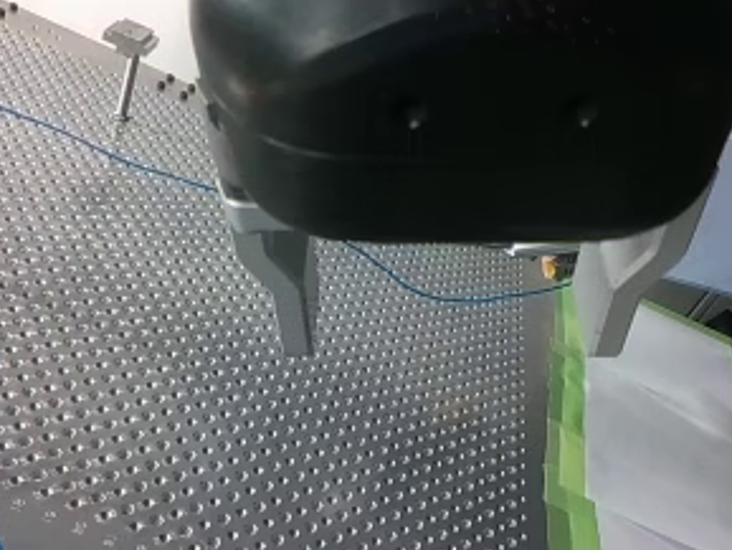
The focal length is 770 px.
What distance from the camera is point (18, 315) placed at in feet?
1.98

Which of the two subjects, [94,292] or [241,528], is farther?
[94,292]

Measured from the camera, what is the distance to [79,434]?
1.768 ft

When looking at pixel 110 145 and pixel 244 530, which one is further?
pixel 110 145

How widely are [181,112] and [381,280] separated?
0.34m

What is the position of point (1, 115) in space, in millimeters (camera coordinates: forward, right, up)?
(810, -372, 163)

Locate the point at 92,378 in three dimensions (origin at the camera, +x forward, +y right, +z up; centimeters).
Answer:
(58.2, -20.4, -7.8)

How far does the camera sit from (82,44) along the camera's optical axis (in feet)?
3.29

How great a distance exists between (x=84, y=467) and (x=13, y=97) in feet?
1.61

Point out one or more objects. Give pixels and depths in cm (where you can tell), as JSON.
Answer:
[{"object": "orange-tabbed fork clip", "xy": [548, 267]}, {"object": "upright post", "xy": [127, 87], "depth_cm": 87.6}]

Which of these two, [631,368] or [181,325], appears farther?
[631,368]

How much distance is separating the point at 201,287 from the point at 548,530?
374 millimetres

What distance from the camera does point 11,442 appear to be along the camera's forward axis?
1.689ft

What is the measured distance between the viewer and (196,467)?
0.55m

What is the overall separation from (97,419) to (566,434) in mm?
438

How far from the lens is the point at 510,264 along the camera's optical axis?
987mm

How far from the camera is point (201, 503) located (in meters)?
0.53

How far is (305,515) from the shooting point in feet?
1.82
